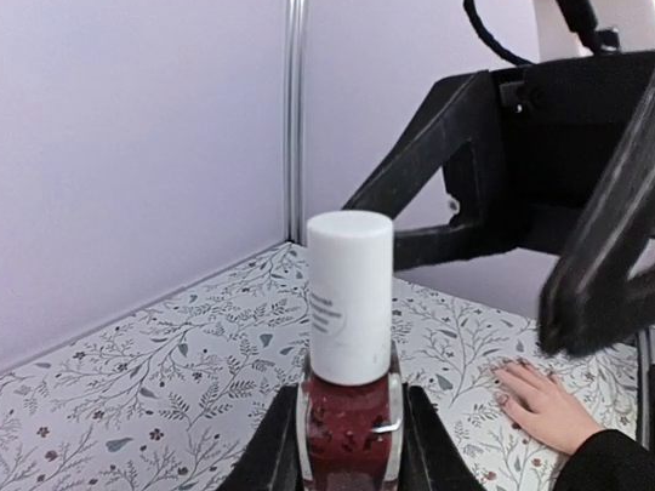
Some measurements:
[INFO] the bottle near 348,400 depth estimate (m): 0.068
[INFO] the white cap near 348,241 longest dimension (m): 0.032
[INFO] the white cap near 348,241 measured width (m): 0.014
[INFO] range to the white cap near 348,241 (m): 0.066
